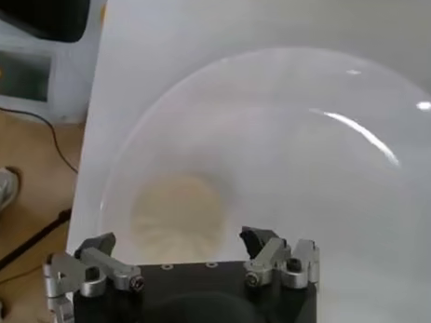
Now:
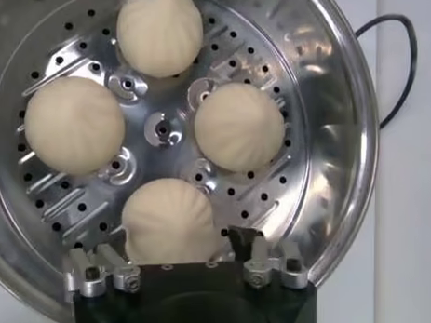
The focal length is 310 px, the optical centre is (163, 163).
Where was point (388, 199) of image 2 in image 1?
out of view
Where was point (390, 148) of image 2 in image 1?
out of view
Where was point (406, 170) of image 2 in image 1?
out of view
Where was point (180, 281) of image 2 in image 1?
on the gripper
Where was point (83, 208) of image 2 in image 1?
out of view
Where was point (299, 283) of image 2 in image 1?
on the gripper
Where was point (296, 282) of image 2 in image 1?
on the gripper
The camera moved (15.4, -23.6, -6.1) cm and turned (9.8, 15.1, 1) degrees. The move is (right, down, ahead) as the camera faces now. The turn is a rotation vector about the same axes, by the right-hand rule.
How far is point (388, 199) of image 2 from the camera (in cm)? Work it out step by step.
In image 1: out of view, so can't triangulate
Depth by eye ≈ 45.3 cm
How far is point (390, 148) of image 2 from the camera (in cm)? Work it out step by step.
In image 1: out of view, so can't triangulate
Depth by eye ≈ 46.6 cm
